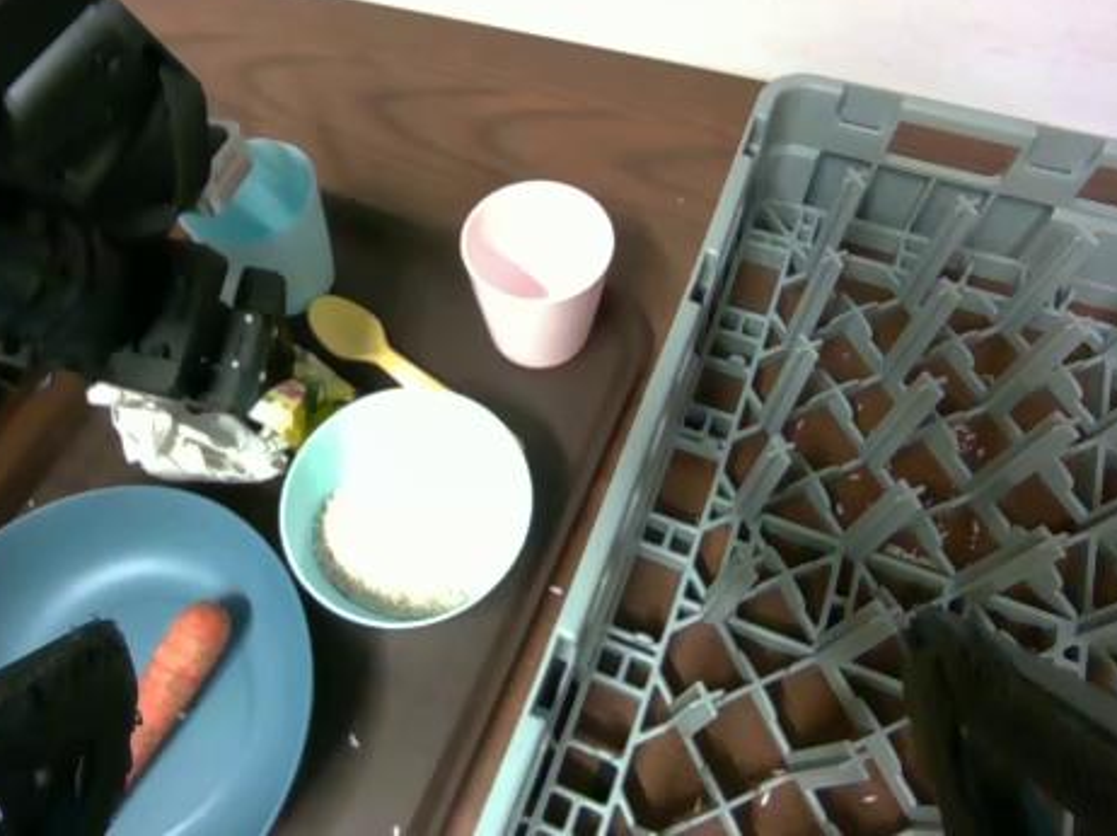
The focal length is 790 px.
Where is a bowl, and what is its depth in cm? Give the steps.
Location: (421, 457)
Edges: (281, 508), (530, 508)
Size in pixels = 530 - 281 = 249 px
Real size: about 12.0 cm
Distance = focal length * real size / size in pixels = 790 * 12.0 / 249 = 38.1 cm
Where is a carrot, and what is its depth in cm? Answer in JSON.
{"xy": [184, 658], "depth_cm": 36.4}
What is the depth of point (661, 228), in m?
0.500
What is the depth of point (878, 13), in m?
0.489
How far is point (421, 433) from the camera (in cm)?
41.1
